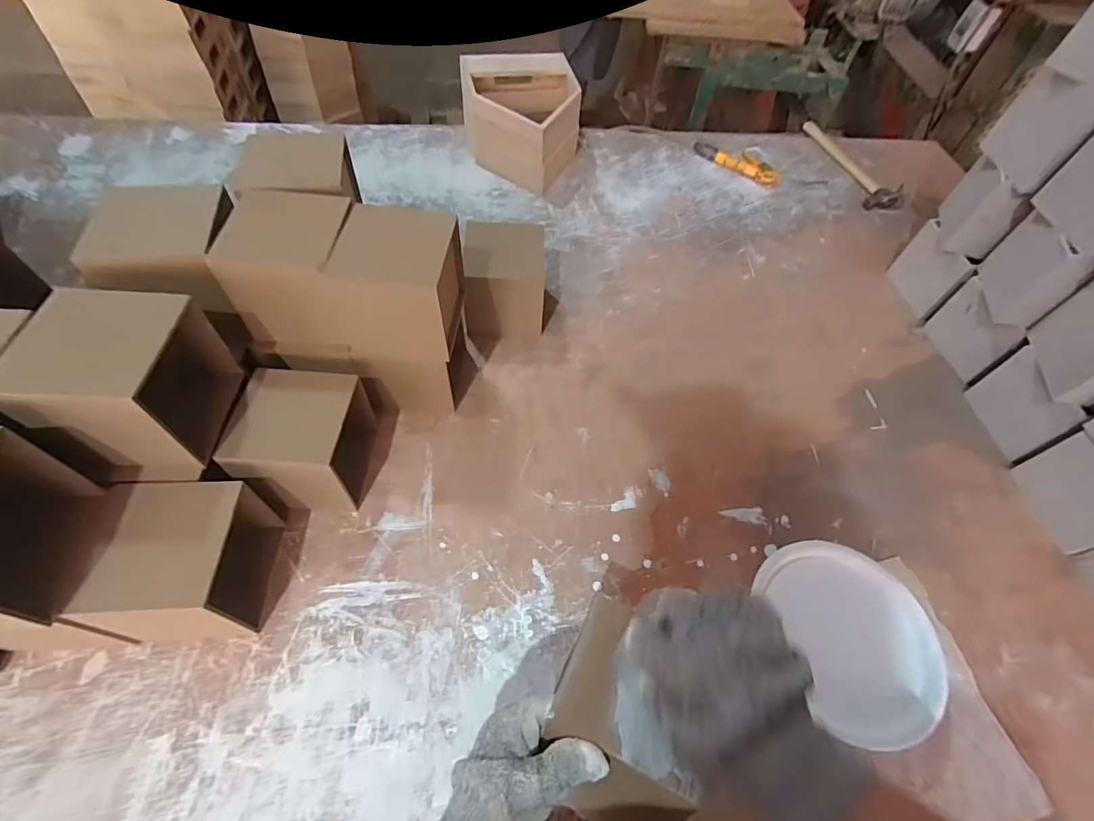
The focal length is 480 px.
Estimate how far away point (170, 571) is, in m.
0.39
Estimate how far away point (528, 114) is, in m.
0.83
